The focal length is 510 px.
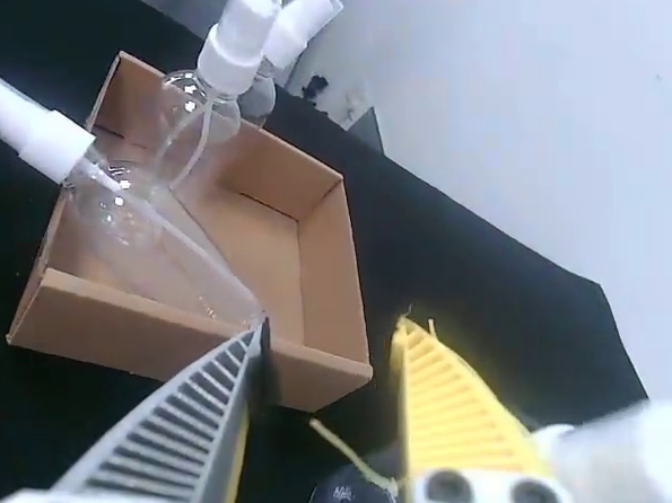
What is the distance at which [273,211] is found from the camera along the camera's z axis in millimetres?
362

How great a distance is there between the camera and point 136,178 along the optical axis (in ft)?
0.70

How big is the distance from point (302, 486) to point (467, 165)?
86.6 centimetres

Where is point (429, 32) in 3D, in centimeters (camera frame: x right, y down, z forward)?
(21.1, -49.6, 116.9)

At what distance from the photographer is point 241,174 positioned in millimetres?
330

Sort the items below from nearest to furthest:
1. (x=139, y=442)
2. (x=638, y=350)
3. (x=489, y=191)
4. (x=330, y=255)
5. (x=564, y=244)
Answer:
(x=139, y=442), (x=330, y=255), (x=638, y=350), (x=564, y=244), (x=489, y=191)

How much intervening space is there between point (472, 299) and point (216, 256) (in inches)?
12.32

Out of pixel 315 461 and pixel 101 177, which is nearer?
pixel 101 177

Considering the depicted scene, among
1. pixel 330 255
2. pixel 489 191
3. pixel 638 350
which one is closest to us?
pixel 330 255

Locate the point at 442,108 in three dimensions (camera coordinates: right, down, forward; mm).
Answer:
(226, -304, 1101)

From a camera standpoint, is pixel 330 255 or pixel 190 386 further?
pixel 330 255

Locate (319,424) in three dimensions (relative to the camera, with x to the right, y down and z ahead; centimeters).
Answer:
(-0.9, 9.6, 28.5)

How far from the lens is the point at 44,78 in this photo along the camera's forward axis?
299mm

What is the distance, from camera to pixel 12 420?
7.58 inches

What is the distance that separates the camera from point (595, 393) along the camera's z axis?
54.3 centimetres

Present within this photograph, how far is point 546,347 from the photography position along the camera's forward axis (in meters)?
0.53

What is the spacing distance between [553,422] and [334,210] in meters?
0.28

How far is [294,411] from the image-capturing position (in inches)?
11.00

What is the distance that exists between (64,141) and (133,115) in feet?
0.38

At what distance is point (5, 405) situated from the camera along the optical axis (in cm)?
19.4

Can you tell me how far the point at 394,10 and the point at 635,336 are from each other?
945 mm

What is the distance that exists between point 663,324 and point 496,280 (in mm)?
324
